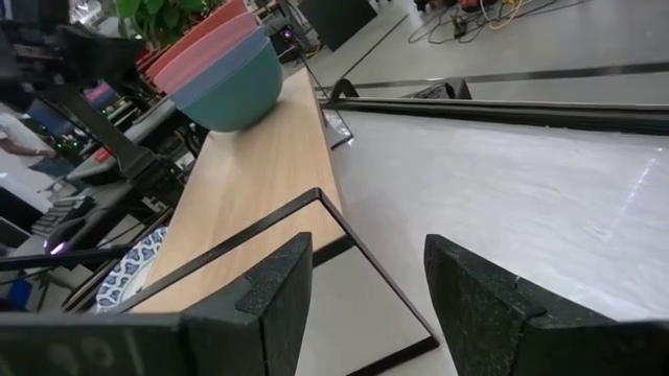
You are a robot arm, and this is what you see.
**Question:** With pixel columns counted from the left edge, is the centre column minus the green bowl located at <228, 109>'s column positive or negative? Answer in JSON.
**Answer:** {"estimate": "positive"}

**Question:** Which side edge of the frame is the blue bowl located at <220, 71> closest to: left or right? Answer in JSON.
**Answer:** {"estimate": "left"}

